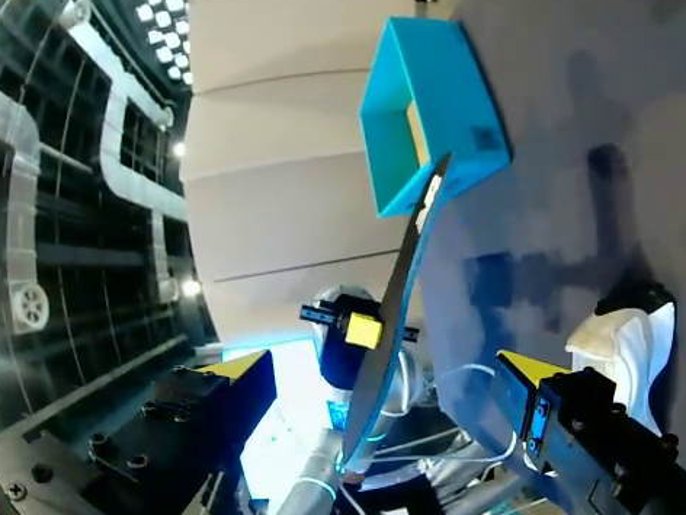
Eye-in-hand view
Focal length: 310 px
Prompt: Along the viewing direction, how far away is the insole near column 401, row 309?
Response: About 207 millimetres.

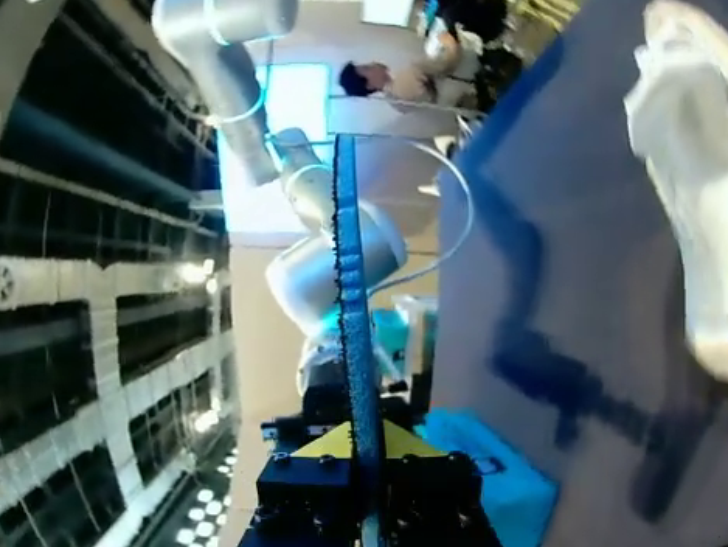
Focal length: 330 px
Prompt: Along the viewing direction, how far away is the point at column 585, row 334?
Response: About 326 millimetres.

